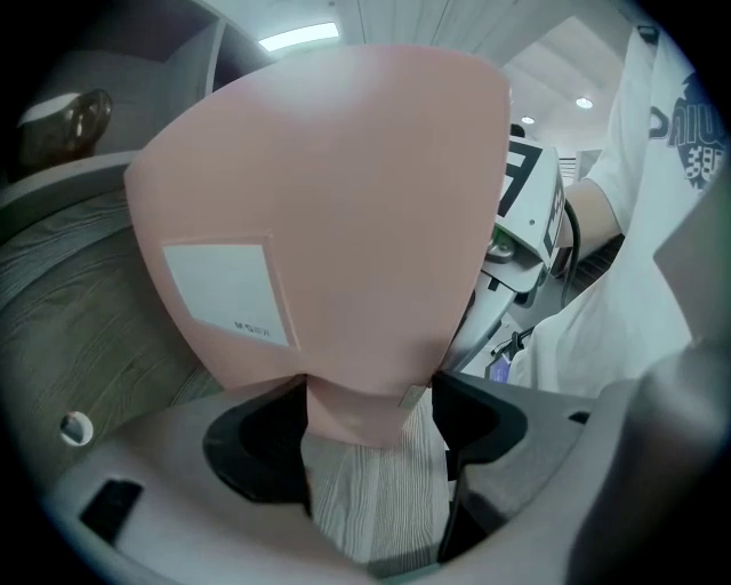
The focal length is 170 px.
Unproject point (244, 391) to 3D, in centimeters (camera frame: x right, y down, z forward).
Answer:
(-4.8, 4.0, 5.3)

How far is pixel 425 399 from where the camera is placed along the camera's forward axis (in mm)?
248

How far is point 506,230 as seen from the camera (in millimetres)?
83

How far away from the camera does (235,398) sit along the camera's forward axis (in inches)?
1.82

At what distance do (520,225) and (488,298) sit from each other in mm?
53

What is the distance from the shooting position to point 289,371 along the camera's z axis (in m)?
0.094

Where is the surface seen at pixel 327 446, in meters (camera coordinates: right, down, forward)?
(-0.056, 0.211, 0.181)

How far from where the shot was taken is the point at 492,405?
0.042 metres

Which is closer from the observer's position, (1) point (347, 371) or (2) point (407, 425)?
(1) point (347, 371)

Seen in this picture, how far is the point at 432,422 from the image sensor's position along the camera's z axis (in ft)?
0.709

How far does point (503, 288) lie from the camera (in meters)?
0.101

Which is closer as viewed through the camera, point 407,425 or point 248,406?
point 248,406

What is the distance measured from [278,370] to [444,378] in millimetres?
96

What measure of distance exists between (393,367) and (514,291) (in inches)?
3.73

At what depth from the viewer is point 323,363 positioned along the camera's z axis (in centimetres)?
10.2

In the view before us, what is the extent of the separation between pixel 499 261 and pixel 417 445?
25.4cm

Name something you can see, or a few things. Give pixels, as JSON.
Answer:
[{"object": "white label", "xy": [223, 291]}]

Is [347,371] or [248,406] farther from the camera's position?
[347,371]
